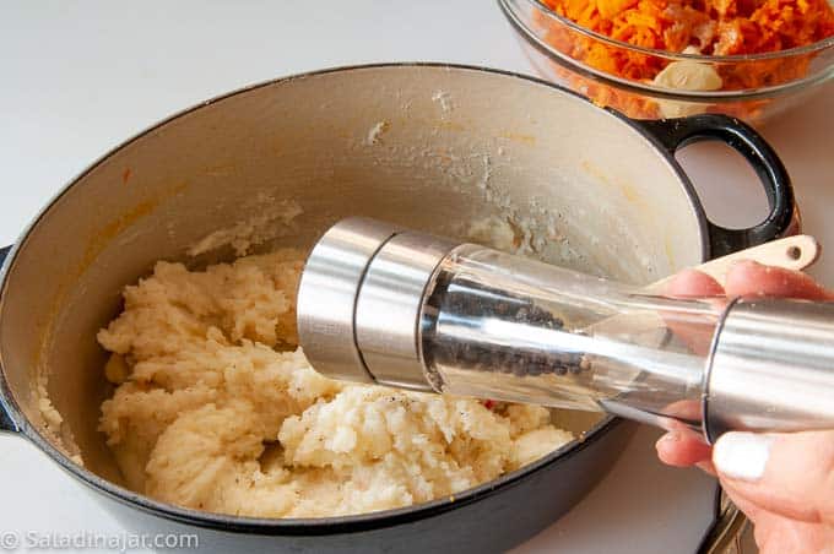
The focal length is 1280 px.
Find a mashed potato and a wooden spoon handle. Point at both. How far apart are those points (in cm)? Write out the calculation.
Mashed potato: pixel (282, 412), depth ≈ 56.7 cm
Wooden spoon handle: pixel (762, 254), depth ≈ 42.2 cm
Offset across the image ≈ 18.6 cm
Depth offset = 56.7 − 42.2 = 14.5 cm
Straight-line distance = √(offset across the image² + depth offset²) = √(18.6² + 14.5²) = 23.6 cm
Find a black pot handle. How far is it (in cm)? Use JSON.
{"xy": [754, 158], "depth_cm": 53.8}
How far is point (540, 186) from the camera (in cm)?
61.4
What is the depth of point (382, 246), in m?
0.466
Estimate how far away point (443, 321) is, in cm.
44.2
